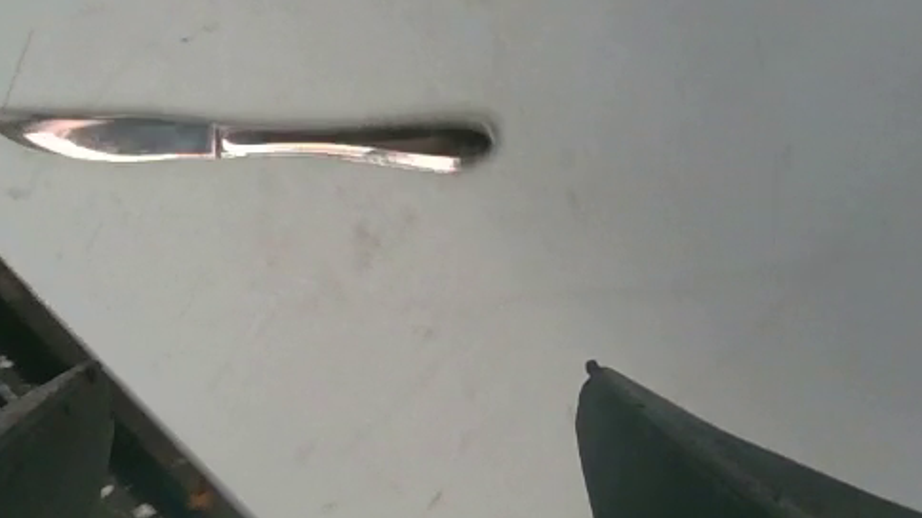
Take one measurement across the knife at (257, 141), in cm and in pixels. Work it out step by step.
Physical size ≈ 18.4 cm
Endpoints: (4, 136), (491, 146)
Size in the image = √((491 - 4)² + (146 - 136)²) = 487 px
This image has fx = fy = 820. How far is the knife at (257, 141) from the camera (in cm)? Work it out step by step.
Distance = focal length · physical size / size in the image = 820 · 18.4 / 487 = 31.0 cm
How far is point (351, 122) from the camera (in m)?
0.291
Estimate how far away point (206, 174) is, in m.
0.302
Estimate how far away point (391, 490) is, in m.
0.303
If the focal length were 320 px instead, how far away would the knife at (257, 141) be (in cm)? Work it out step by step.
Distance = focal length · physical size / size in the image = 320 · 18.4 / 487 = 12.1 cm
